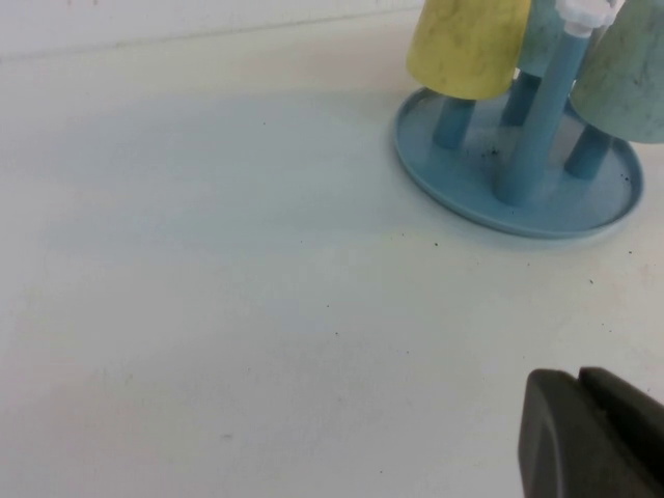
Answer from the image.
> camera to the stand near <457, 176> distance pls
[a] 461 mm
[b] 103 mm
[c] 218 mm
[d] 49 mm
a
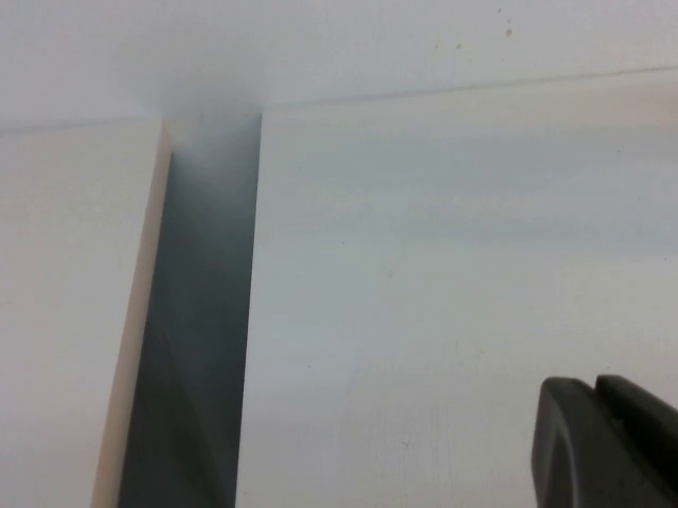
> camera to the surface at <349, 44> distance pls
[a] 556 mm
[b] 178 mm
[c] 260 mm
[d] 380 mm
a
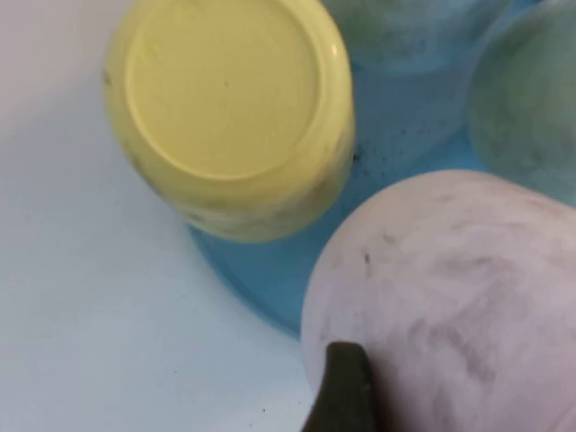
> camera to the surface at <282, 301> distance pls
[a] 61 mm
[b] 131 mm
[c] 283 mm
c
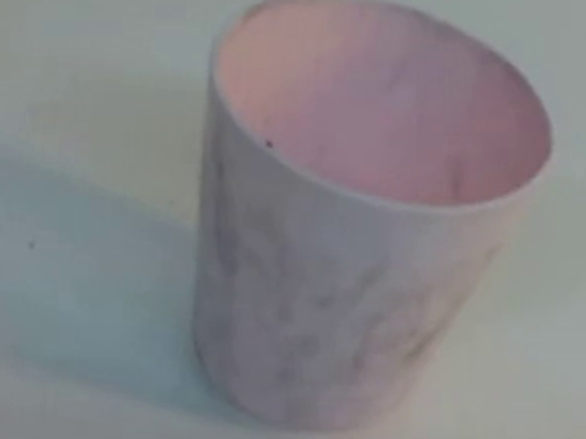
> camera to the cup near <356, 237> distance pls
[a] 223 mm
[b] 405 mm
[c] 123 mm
a
